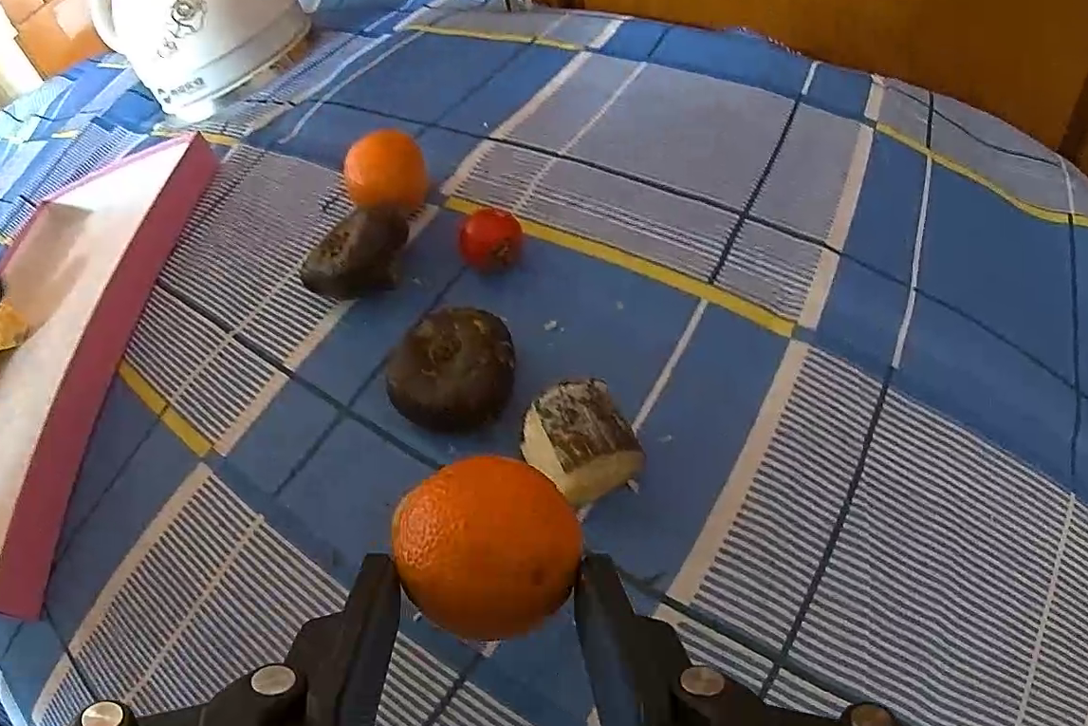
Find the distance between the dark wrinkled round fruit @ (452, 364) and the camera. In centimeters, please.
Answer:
Roughly 18.8 centimeters
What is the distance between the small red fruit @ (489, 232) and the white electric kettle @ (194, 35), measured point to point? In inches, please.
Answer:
Roughly 12.3 inches
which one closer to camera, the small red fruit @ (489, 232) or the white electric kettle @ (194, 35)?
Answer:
The small red fruit
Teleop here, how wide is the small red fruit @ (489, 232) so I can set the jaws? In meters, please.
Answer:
Roughly 0.024 meters
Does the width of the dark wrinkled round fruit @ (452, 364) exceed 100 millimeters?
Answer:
No
